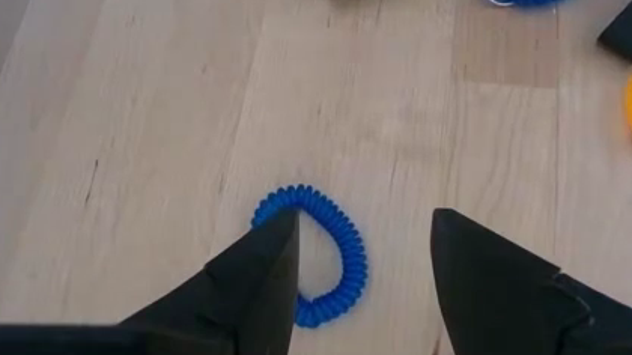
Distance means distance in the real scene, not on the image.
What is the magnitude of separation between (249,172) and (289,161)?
0.02m

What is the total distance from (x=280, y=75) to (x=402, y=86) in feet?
0.19

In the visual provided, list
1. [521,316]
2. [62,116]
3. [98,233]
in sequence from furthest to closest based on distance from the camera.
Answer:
[62,116], [98,233], [521,316]

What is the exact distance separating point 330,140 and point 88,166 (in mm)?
118

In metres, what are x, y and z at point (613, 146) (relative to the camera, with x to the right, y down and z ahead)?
(0.123, -0.013, 0.200)

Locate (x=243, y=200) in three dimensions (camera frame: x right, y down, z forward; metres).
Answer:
(-0.032, 0.010, 0.219)

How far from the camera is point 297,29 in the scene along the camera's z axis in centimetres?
23.8

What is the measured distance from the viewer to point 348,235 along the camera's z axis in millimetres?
202

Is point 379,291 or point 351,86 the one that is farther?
point 351,86

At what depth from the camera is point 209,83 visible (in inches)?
9.35

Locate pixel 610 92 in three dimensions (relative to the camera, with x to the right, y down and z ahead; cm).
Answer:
(12.7, -3.7, 20.6)

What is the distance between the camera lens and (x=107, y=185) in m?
0.23

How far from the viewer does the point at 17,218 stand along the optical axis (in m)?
0.23

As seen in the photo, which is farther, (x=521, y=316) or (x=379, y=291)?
(x=379, y=291)

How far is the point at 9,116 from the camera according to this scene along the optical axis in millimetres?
251

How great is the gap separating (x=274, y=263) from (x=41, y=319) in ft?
0.62

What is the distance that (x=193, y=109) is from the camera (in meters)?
0.23

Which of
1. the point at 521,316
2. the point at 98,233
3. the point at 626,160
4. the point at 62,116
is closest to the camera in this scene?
the point at 521,316

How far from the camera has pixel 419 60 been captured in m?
0.22

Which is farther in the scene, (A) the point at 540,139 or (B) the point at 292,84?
(B) the point at 292,84

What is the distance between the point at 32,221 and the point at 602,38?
10.75 inches

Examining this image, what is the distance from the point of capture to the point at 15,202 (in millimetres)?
236

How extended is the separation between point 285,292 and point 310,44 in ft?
0.56
